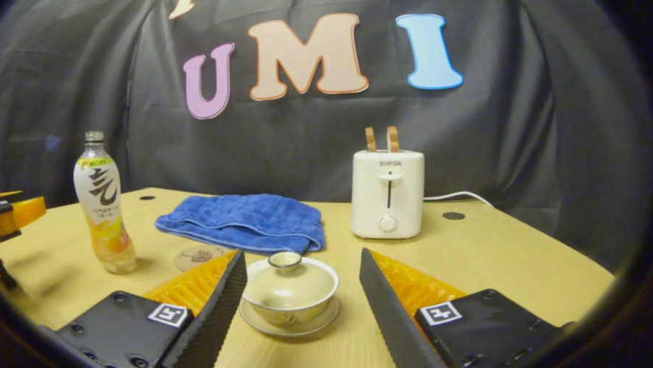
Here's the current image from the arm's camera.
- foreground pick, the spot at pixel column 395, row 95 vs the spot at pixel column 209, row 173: The spot at pixel column 395, row 95.
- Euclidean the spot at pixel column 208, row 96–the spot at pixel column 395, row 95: 721 mm.
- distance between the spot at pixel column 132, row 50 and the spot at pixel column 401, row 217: 1431 mm.
